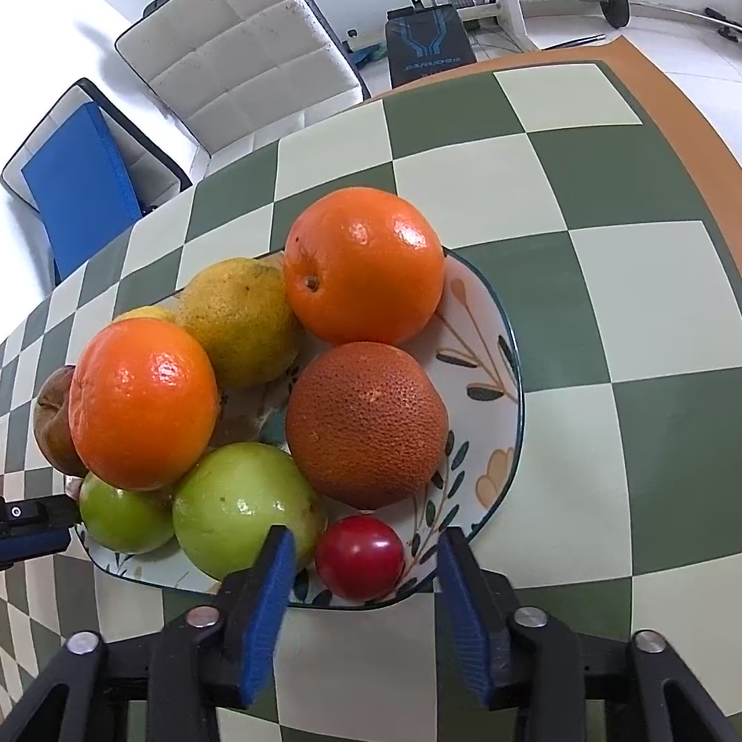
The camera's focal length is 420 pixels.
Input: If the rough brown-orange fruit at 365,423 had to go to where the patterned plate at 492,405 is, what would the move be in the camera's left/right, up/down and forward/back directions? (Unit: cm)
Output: Right 4.3 centimeters, then up 0.7 centimeters, then forward 1.8 centimeters.
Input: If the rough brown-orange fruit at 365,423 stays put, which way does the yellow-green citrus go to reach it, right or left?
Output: Right.
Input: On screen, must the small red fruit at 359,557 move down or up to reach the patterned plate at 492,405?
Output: Up.
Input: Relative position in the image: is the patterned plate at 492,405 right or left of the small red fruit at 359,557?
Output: Right.
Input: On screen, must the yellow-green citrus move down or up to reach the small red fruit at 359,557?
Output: Down.
